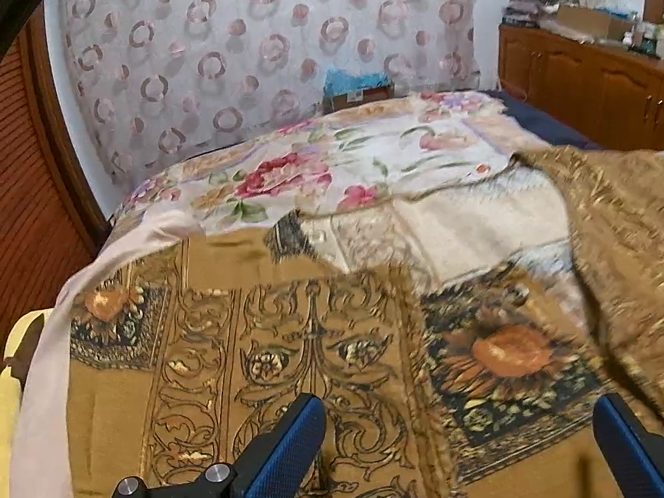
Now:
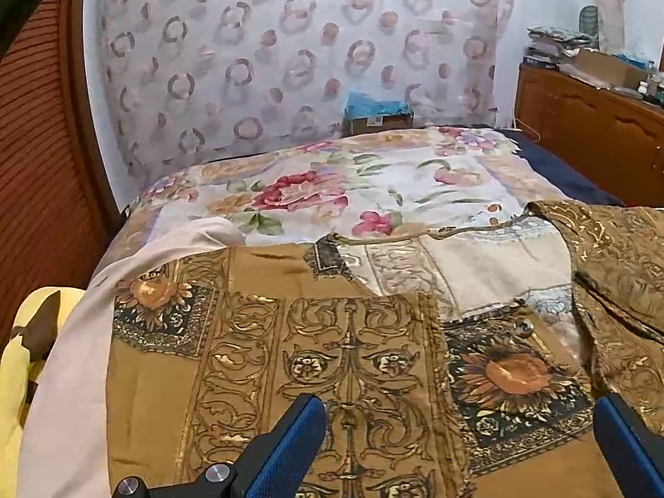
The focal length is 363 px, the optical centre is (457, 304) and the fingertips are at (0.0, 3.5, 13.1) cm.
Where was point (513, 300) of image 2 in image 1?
[502, 262]
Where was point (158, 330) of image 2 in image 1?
[112, 343]
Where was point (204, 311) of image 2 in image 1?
[157, 315]
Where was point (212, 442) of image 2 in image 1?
[170, 463]
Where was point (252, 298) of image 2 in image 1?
[206, 293]
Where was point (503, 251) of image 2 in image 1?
[488, 208]
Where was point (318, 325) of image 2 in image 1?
[277, 315]
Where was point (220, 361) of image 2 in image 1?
[174, 369]
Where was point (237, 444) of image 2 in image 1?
[196, 462]
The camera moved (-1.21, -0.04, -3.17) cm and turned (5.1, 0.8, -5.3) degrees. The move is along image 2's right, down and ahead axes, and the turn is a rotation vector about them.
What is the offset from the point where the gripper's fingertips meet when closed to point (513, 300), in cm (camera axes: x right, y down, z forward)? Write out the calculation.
In image 1: (502, 262)
Lens distortion: small
Corrected for the turn = (502, 262) rotated by (-5.1, -0.8, 5.3) degrees = (499, 299)
Parallax in x = 499 − 513 = -14 px
Pixels from centre = 499 − 457 = 42 px
Depth = (focal length × move right − pixels from centre × move ahead) ÷ parallax = (363 × (-1.21) − 42 × (-3.17)) ÷ (-14) = (-439.23 − (-133.14)) ÷ (-14) = -306.09 ÷ (-14) = 21.9 cm
Right of the camera = (x − centre x) × depth ÷ focal length = (513 − 457) × 21.9 ÷ 363 = 3.4 cm
Down from the camera = (y − centre y) × depth ÷ focal length = (300 − 304) × 21.9 ÷ 363 = -0.2 cm
From the fingertips = (right, down, depth) − fingertips = (3.4, -0.2, 21.9) − (0.0, 3.5, 13.1) = (3.4, -3.7, 8.8) cm
Between the fingers? no
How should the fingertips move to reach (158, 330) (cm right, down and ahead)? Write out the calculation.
In image 1: (112, 343)
Lens distortion: too large to triangulate
Depth by eye ≈ 14.1 cm
Right of the camera ≈ -15.7 cm
Down from the camera ≈ 1.3 cm
From the fingertips = (right, down, depth) − fingertips = (-15.7, 1.3, 14.1) − (0.0, 3.5, 13.1) = (-15.7, -2.2, 1.0) cm
Between the fingers? no
